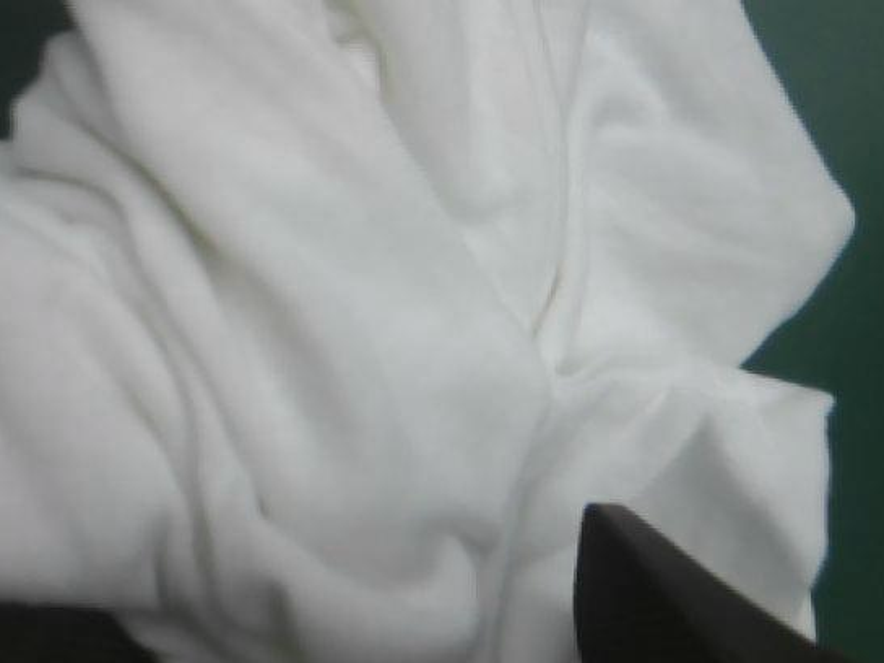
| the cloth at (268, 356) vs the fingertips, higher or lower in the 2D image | higher |
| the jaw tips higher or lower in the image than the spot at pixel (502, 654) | higher |
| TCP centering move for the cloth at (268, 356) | left: 1.4 cm / up: 3.7 cm |
